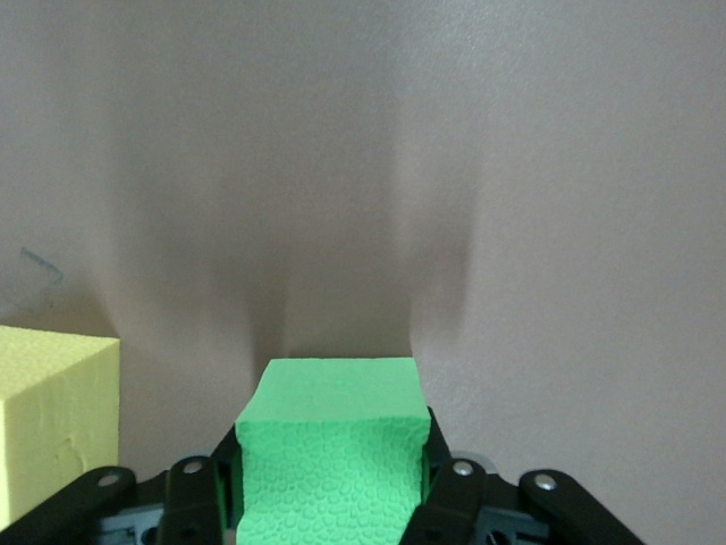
Operator: I need the actual distance from the yellow block at [51, 421] to the point at [693, 412], not the on-screen one.
Robot: 25.4 cm
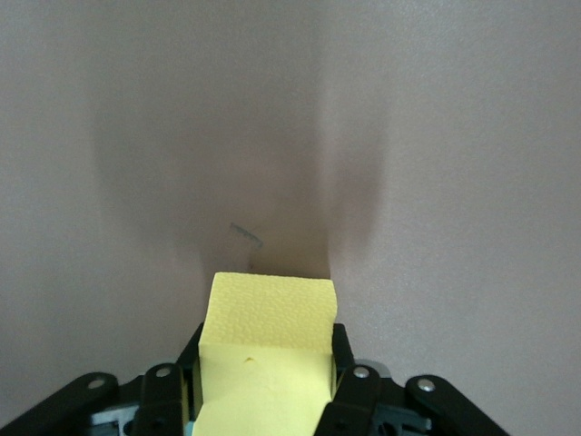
Operator: I need the actual distance from the point at [362, 379] to the yellow foam block at [265, 337], not the on-screen one.
Robot: 4.5 cm
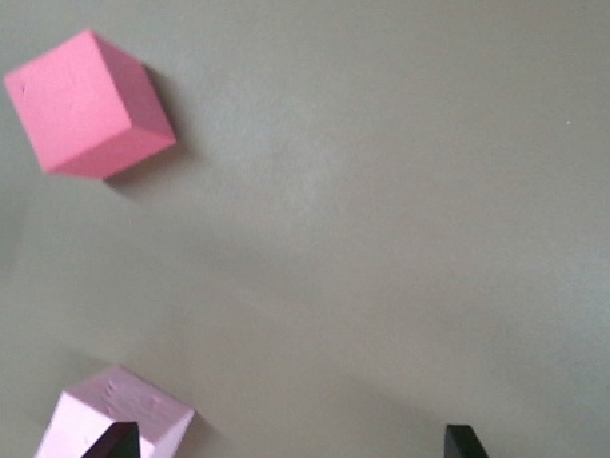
Operator: I need the actual distance from the pale pink block at [80, 431] to the point at [182, 361], not the on-screen one.
Robot: 7.5 cm
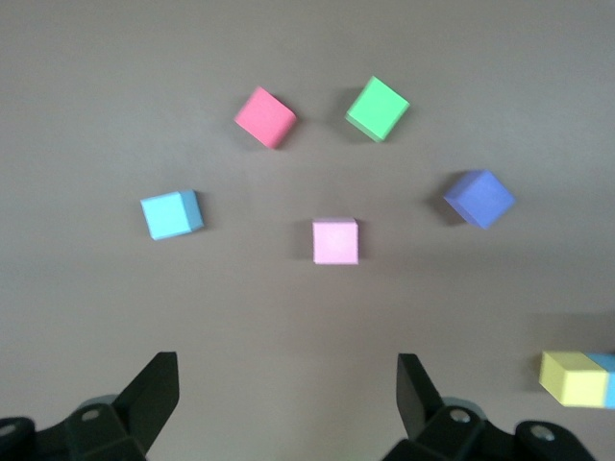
Operator: I need the actual distance from the pink block at [335, 240] to the point at [65, 276], not the on-screen one.
Robot: 46.6 cm
